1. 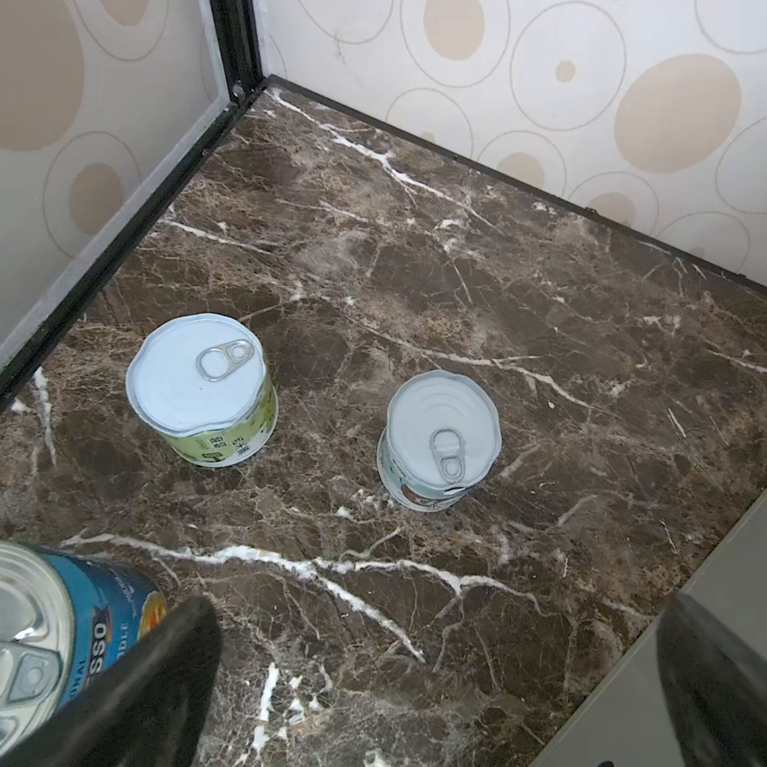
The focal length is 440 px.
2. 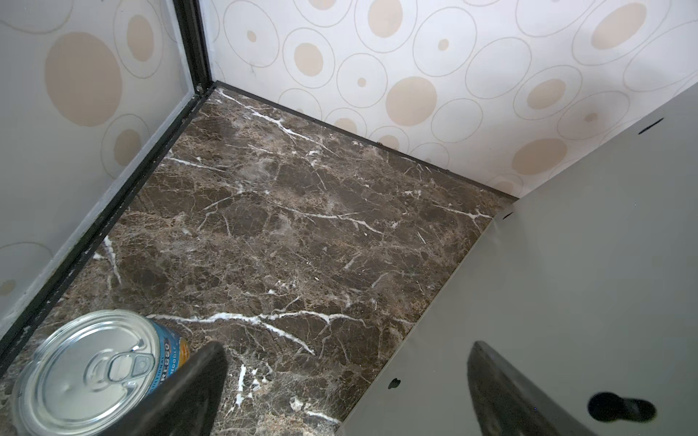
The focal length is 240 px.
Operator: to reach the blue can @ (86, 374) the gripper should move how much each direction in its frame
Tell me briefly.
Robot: It needs 19.8 cm left, 9.7 cm down and 5.9 cm forward.
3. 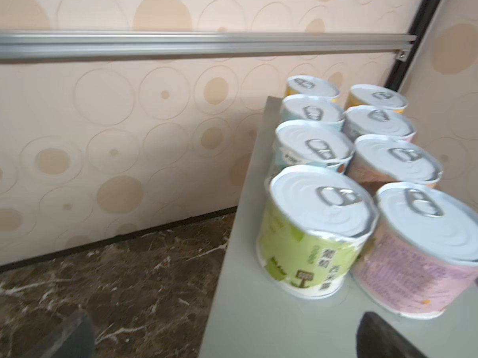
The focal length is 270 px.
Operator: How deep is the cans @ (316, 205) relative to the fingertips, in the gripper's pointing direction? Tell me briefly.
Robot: 9.5 cm ahead.
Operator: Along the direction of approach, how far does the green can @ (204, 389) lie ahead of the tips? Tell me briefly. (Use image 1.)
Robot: 16.8 cm along the approach axis.
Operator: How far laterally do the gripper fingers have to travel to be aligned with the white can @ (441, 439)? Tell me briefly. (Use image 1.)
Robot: About 0.7 cm right.
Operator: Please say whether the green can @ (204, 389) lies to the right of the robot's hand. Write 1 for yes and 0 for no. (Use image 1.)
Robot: 0
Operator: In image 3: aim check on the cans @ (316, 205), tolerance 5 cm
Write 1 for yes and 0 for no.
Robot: 0
